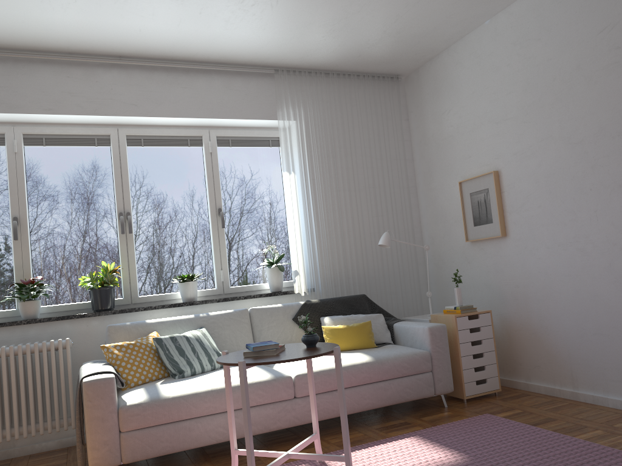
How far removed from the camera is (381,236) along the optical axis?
4.51 metres

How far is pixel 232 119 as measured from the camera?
4.63 m

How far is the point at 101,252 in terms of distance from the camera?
433 centimetres

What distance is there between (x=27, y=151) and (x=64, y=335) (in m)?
1.47

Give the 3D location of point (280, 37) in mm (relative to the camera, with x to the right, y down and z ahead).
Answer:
(-238, -1594, 4180)

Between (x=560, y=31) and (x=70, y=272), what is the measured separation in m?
3.99

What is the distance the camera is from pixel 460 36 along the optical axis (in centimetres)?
450

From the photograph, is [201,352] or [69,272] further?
[69,272]

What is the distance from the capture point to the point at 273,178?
16.3 ft

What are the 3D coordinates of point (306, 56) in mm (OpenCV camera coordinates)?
(-39, -1586, 4597)

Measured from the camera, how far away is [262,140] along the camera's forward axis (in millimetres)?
4962

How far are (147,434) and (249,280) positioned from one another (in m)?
1.96

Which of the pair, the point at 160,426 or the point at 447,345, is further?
the point at 447,345

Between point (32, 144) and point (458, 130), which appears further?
point (458, 130)

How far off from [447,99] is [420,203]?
1.02m

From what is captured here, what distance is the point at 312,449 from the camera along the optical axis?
10.6ft

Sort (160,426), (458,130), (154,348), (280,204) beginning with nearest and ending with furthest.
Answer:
(160,426), (154,348), (458,130), (280,204)

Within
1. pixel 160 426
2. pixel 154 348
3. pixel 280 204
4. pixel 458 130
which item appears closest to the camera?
pixel 160 426

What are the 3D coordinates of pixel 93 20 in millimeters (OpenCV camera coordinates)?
(-1472, -1503, 3652)

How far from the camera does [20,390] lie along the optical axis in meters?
3.60

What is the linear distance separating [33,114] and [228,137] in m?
1.55

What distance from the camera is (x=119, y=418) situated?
9.79 feet

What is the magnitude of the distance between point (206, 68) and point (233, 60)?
0.24m
